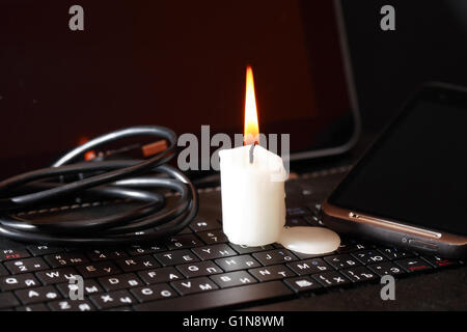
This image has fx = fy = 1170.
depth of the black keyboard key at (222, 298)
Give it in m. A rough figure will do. Roughly 0.45 metres.
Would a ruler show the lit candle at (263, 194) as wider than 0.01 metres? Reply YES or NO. YES.
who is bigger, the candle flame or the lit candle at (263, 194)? The lit candle.
